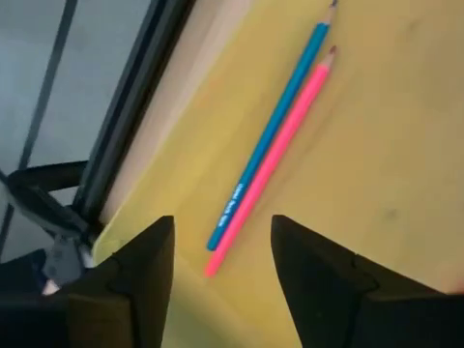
Should the hand be moved left or right to match up with the pink pencil near x=276, y=159?
Answer: Right.
How far is the blue pencil near x=272, y=130 laterally from where the fingertips are? No need to be exact.
Answer: Right 4cm.
How far in front of the end effector tip, along its axis, is the blue pencil near x=272, y=130? No need to be exact.
Answer: Around 10cm.
How far ahead along the tool axis is the pink pencil near x=276, y=159 from the TCP? No need to be exact.
Answer: Around 10cm.
